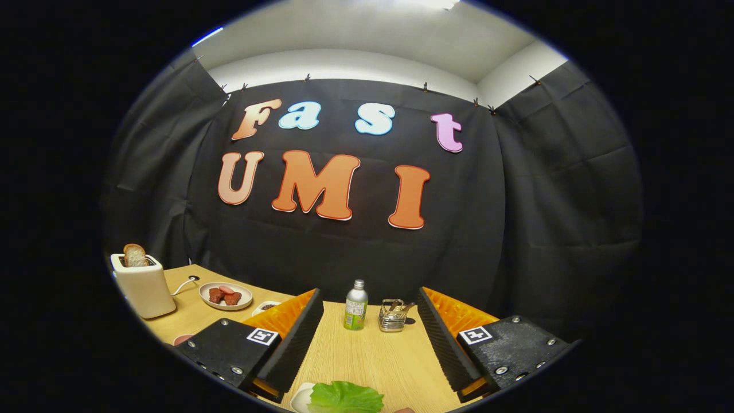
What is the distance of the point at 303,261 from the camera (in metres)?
0.775

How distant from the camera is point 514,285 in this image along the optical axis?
0.681 meters

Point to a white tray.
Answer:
[300, 397]

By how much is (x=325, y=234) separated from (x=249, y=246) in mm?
409

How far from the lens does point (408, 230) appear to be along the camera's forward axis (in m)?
0.819

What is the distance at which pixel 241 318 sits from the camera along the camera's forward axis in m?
0.358

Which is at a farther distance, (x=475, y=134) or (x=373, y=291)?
(x=475, y=134)

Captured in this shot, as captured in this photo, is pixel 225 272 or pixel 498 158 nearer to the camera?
pixel 225 272

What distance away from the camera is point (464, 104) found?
931 millimetres

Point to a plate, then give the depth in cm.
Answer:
(225, 296), 41.8 cm

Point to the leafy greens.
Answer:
(346, 397)

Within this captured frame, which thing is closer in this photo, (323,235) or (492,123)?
(323,235)

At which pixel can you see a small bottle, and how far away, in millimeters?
(356, 305), 458 millimeters

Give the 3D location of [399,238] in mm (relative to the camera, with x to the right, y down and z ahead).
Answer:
(114, 122, 812)

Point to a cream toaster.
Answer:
[143, 285]

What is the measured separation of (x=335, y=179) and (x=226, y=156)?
718mm

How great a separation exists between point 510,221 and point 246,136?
1.570 m

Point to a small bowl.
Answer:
(265, 307)

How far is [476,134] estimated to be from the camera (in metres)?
0.902

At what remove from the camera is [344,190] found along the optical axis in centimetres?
81.5

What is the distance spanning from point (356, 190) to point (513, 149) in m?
0.925

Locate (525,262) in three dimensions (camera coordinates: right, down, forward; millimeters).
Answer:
(733, 267, 658)

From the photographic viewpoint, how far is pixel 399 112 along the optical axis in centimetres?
89.2
